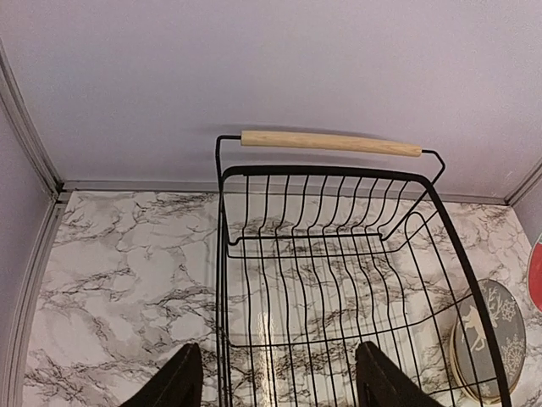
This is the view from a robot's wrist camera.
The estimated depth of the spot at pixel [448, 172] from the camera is 56.5 centimetres.
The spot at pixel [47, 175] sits 45.1 centimetres from the camera.
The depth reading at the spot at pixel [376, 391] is 7.1 centimetres.
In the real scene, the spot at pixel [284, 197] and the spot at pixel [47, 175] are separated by 48.7 centimetres, point to point.
